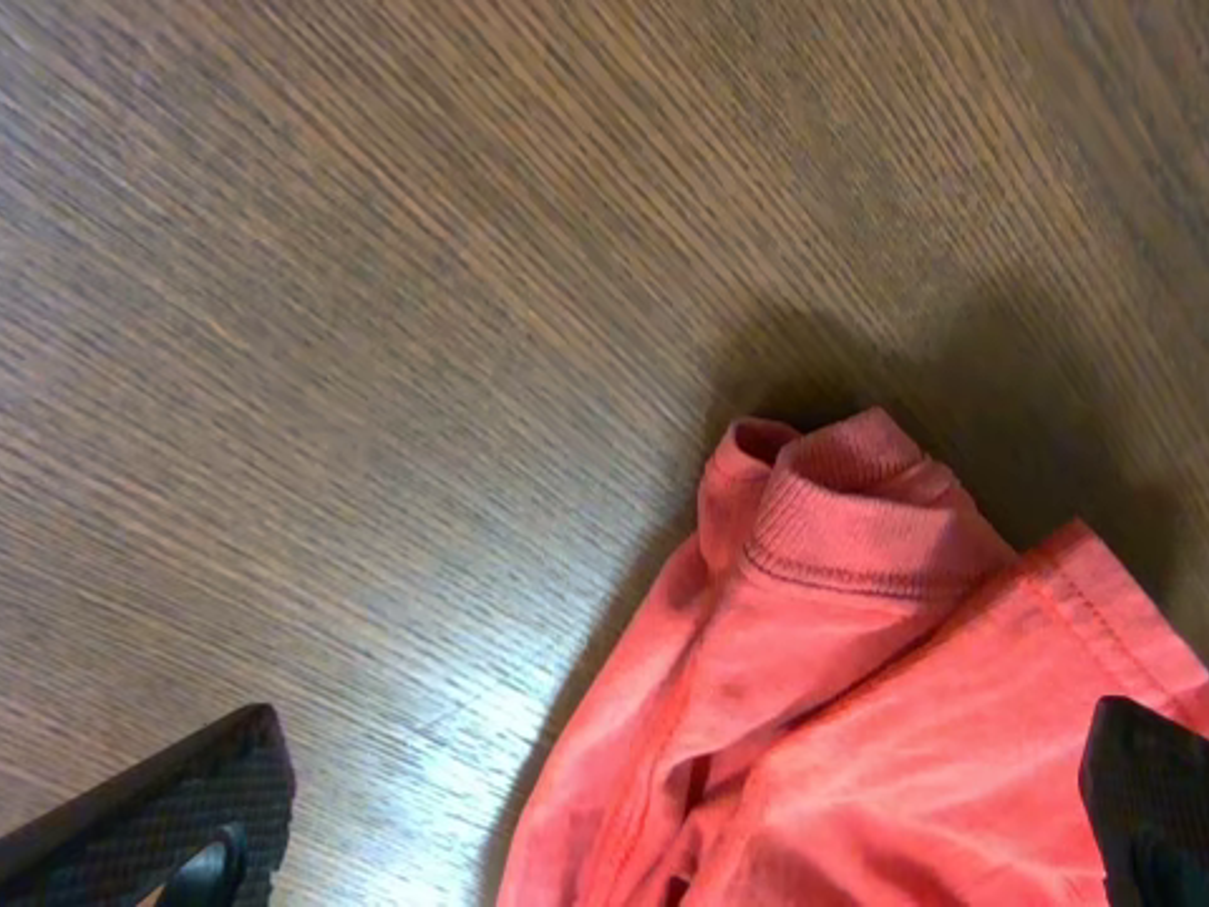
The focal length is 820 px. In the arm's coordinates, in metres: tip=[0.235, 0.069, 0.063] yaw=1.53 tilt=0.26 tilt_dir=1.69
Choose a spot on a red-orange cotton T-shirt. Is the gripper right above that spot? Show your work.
Red-orange cotton T-shirt: pixel (817, 754)
Where the gripper would land: (589, 473)
Offset right in the picture ≈ 0.047 m
Offset up in the picture ≈ -0.068 m
Picture right, in the arm's axes = (cos(yaw), sin(yaw)) = (cos(1.53), sin(1.53)) = (0.041, 0.999)
Picture up, in the arm's axes = (-sin(yaw), cos(yaw)) = (-0.999, 0.041)
Move = offset right · picture right + offset up · picture up = 0.047 · (0.041, 0.999) + (-0.068) · (-0.999, 0.041) = (0.070, 0.044) m
Target = tip + move = (0.235, 0.069) + (0.070, 0.044) = (0.305, 0.113) m
Length of the move = √(0.070² + 0.044²) = 0.083 m
Lined up (within 0.02 m)? 0.083 ≥ 0.02, so no
